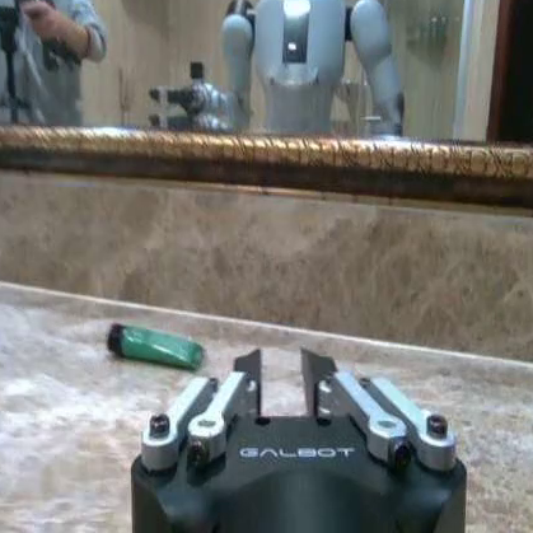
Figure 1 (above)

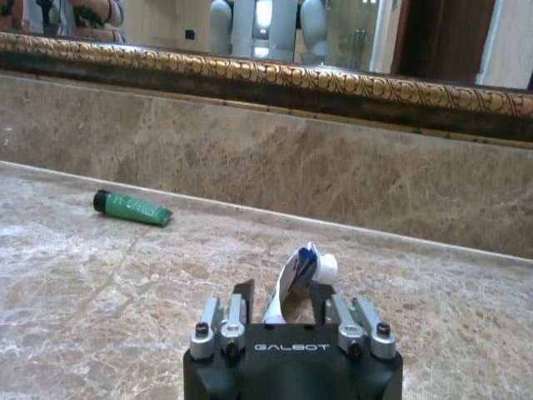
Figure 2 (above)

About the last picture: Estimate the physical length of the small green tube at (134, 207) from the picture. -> 10.4 cm or so.
